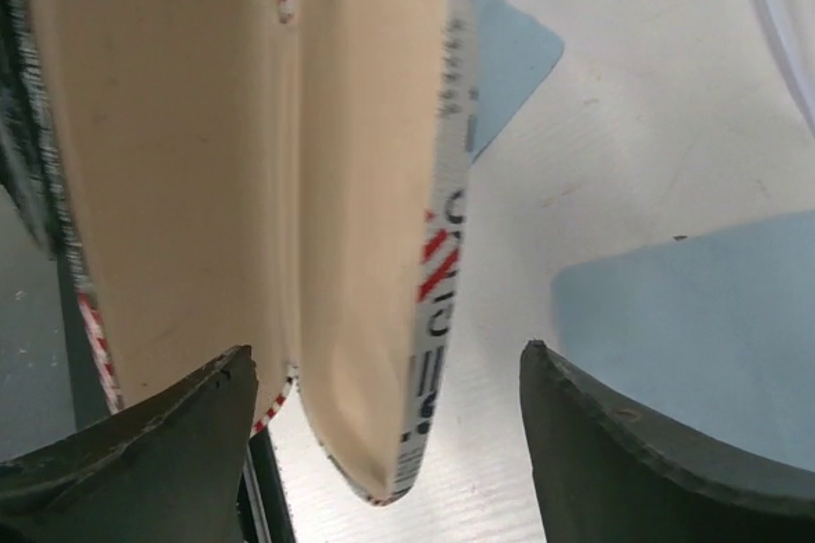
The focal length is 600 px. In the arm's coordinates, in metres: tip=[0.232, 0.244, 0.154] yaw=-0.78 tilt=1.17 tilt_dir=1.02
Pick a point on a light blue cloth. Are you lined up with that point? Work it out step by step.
Light blue cloth: pixel (772, 327)
Going straight down, the gripper lands at: (388, 359)
Offset right in the picture: about 0.093 m
Offset up in the picture: about 0.020 m
Picture right, in the arm's axes = (cos(yaw), sin(yaw)) = (cos(-0.78), sin(-0.78)) = (0.711, -0.703)
Picture up, in the arm's axes = (-sin(yaw), cos(yaw)) = (0.703, 0.711)
Move = offset right * picture right + offset up * picture up = 0.093 * (0.711, -0.703) + 0.020 * (0.703, 0.711) = (0.080, -0.051) m
Goal = tip + move = (0.232, 0.244) + (0.080, -0.051) = (0.312, 0.193) m
Distance to move = sqrt(0.080^2 + (-0.051)^2) = 0.095 m
Lined up (within 0.02 m)? 0.095 >= 0.02, so no
